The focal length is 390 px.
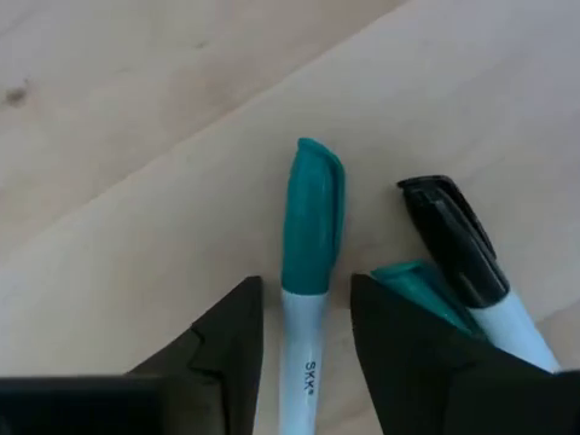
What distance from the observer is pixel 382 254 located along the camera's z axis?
108 mm

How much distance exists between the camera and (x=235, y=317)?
0.255 ft

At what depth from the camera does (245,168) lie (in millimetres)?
104

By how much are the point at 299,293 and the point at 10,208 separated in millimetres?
85

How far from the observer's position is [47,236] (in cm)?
10.8

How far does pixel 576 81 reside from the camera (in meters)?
0.100

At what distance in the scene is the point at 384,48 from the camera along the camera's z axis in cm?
9.8

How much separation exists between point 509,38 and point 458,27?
1.3cm

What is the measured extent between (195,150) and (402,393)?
7.5 cm

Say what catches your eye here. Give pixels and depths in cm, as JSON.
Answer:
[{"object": "teal cap", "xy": [308, 242], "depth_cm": 9.9}, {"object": "black-capped marker", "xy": [457, 256], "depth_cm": 9.9}]

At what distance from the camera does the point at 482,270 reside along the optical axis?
0.098 meters

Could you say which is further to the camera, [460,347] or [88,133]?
[88,133]

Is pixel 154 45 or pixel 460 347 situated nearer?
pixel 460 347

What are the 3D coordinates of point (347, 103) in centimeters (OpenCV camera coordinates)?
(1.4, -2.9, 10.1)

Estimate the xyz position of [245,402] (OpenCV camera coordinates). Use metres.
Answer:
(-0.009, 0.037, 0.077)

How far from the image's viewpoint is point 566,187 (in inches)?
4.16

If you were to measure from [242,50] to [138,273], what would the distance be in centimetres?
6.7
